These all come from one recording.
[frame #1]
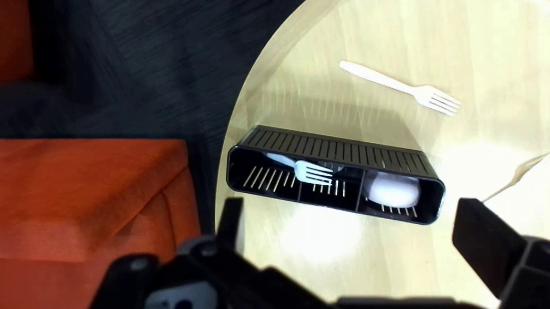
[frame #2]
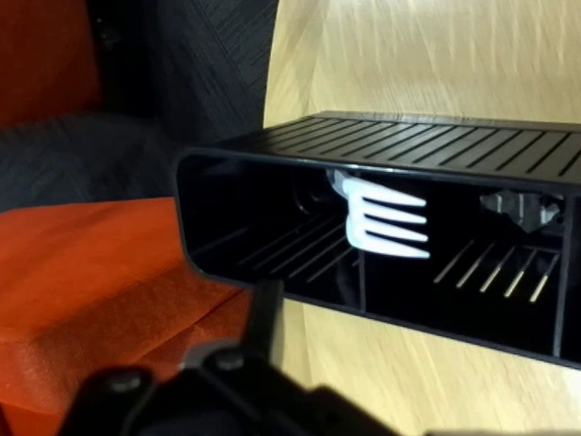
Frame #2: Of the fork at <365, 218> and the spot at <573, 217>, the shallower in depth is the spot at <573, 217>.
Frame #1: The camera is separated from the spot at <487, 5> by 46.7 cm.
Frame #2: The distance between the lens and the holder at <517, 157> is 19.8 cm.
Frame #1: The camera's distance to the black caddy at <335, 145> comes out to 51.9 cm.
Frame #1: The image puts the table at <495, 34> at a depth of 47.5 cm.
